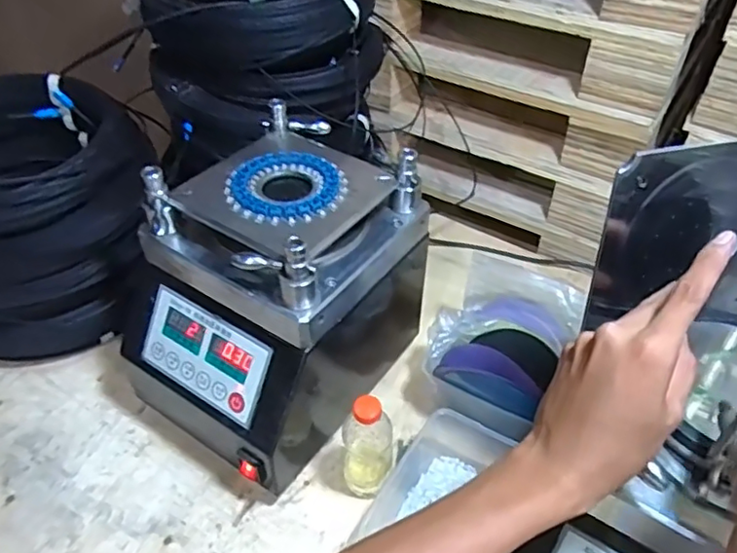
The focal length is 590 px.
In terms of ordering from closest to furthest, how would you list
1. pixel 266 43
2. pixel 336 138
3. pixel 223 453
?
pixel 223 453 → pixel 266 43 → pixel 336 138

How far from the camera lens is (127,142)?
69.0 centimetres

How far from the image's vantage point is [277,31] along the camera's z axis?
0.784 meters

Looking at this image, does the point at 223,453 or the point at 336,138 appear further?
the point at 336,138

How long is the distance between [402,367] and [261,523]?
261mm

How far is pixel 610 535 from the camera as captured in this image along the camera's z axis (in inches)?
18.05

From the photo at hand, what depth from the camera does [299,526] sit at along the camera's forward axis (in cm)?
63.1

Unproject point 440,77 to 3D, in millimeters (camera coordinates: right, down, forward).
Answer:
(122, -336, 998)

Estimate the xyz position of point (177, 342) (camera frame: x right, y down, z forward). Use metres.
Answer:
(-0.194, 0.067, 0.615)

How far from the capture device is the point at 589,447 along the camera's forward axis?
345 millimetres

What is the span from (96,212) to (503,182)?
726mm

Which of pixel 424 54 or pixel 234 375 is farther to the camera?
pixel 424 54

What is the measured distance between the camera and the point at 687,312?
343mm

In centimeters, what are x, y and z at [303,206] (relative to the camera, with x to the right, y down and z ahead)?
(-6.1, -6.6, 56.6)

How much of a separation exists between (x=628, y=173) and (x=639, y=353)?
13.1 cm

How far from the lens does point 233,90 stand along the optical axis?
843 mm

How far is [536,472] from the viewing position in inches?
13.83

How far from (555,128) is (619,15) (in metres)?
0.207

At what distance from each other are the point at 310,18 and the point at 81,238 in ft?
1.318

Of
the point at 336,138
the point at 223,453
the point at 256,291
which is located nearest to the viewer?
the point at 256,291

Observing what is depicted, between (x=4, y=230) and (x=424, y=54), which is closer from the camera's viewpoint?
(x=4, y=230)

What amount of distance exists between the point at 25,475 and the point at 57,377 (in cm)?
13.4

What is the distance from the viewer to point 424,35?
1.080 m
